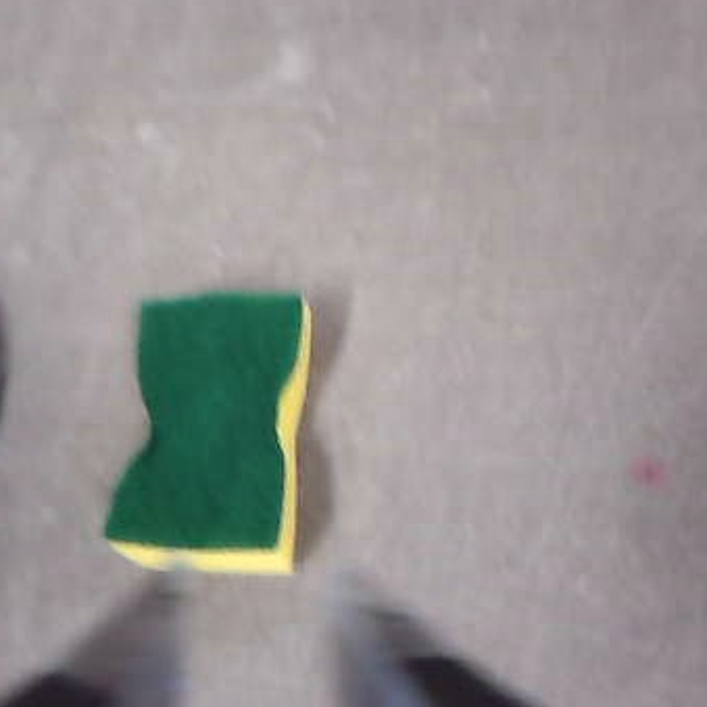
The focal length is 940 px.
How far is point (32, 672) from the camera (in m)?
0.359
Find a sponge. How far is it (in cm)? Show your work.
Position in the image: (207, 495)
Edge pixels: (198, 567), (219, 295)
Size in pixels = √((219 − 198)² + (567 − 295)²) = 273 px
True size ≈ 10.3 cm
Depth = focal length × true size / size in pixels = 940 × 10.3 / 273 = 35.5 cm
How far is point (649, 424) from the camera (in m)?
0.325
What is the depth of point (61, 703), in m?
0.089
